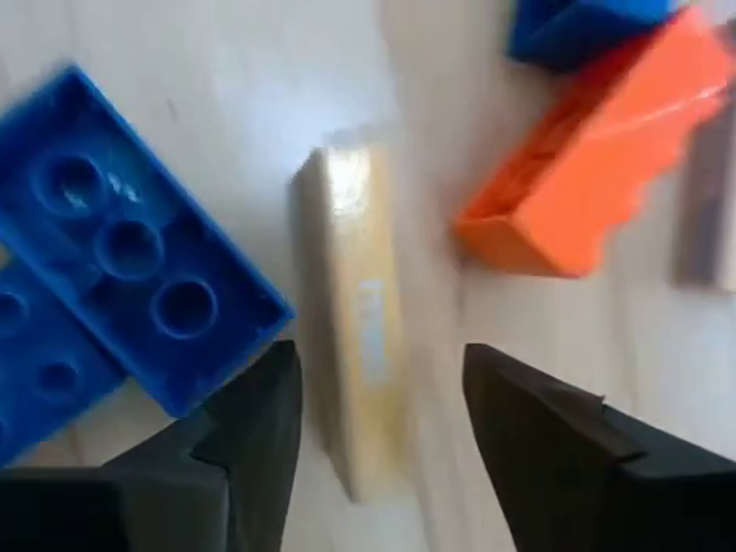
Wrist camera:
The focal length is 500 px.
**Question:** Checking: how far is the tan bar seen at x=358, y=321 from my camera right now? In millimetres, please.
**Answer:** 106 millimetres.

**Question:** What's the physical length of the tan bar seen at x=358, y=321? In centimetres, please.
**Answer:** 7.7 centimetres.

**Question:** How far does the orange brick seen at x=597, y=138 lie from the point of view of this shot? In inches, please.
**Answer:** 4.2 inches.

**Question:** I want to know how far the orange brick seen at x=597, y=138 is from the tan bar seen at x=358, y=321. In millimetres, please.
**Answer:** 65 millimetres.

